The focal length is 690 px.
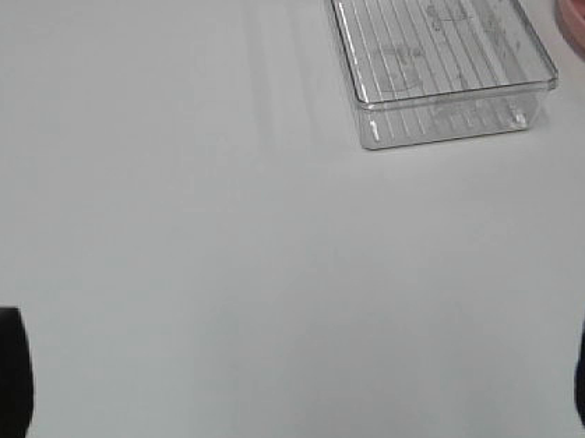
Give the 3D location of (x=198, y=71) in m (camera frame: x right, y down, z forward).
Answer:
(-0.072, -0.114, 0.528)

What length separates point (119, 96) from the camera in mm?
515

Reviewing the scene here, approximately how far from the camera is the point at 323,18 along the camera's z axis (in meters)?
0.56

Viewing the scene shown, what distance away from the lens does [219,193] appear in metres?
0.46

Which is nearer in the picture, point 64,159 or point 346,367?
point 346,367

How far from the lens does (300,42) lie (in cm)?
54.2

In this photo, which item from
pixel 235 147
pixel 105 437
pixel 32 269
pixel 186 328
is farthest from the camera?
pixel 235 147

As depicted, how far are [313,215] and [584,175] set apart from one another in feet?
0.59

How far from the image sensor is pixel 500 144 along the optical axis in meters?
0.47

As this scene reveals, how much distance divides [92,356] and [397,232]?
0.631ft

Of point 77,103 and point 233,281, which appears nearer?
point 233,281

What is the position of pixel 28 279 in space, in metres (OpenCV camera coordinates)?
(-0.159, 0.036, 0.424)

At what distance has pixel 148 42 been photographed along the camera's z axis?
55.1 cm

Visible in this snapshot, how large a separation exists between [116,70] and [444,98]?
256 millimetres

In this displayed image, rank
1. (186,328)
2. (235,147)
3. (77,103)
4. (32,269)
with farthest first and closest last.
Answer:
(77,103) > (235,147) > (32,269) > (186,328)

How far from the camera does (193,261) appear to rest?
426 mm

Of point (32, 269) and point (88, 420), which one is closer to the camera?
point (88, 420)

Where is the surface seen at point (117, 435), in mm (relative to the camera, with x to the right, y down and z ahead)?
(-89, 111, 365)

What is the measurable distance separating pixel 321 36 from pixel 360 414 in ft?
1.01

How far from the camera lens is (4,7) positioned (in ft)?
1.93

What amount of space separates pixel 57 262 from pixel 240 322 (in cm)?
12.3

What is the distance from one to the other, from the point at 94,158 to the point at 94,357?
5.92 inches

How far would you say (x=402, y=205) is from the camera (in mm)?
443
